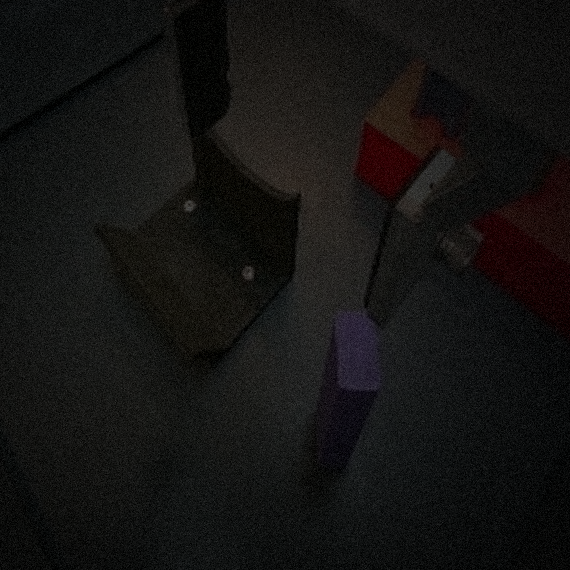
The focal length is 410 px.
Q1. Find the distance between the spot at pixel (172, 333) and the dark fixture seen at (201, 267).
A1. 2.7 inches.

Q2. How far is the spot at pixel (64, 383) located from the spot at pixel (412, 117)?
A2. 12.8 inches.

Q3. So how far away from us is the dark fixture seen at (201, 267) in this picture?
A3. 13.3 inches.

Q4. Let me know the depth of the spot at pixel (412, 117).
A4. 14.1 inches.

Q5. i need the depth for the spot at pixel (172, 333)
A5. 11.0 inches.

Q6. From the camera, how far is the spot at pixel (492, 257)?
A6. 13.4 inches.

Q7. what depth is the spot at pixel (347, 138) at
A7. 16.5 inches.

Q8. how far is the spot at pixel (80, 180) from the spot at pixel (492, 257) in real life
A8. 14.6 inches.

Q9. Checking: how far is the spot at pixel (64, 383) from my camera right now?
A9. 11.7 inches.

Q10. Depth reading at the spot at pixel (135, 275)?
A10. 11.7 inches.

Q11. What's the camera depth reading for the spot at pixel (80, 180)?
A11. 15.0 inches.

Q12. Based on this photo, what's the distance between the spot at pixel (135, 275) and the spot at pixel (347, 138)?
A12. 9.3 inches.

